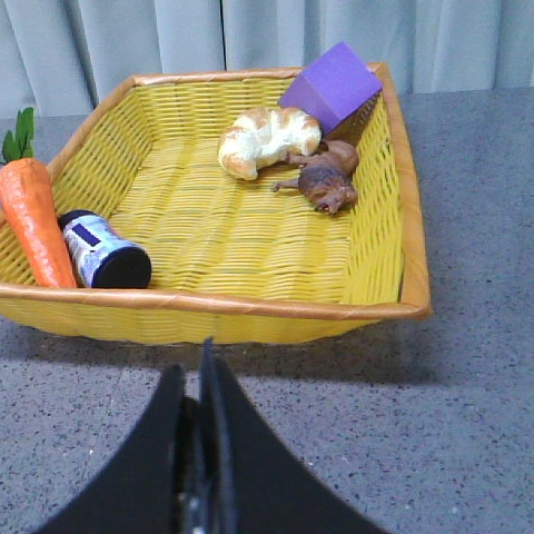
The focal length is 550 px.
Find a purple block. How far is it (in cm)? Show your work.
Position in the image: (337, 83)
Edge pixels: (305, 112), (361, 61)
Apparent span = sqrt((361 - 305)^2 + (112 - 61)^2) = 76 px
True span: about 6.8 cm
Distance from the camera = focal length * true span / apparent span = 550 * 6.8 / 76 = 49.2 cm
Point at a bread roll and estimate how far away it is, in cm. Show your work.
Position in the image: (265, 134)
Edge pixels: (218, 159), (313, 116)
Apparent span = sqrt((313 - 218)^2 + (159 - 116)^2) = 104 px
True span: about 9.6 cm
Distance from the camera = focal length * true span / apparent span = 550 * 9.6 / 104 = 50.8 cm
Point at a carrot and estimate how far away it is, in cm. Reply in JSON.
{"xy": [23, 180], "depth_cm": 39.1}
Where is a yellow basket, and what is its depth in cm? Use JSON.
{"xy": [253, 266], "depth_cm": 41.5}
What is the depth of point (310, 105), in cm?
51.4
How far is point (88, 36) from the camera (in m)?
0.73
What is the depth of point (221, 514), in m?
0.07
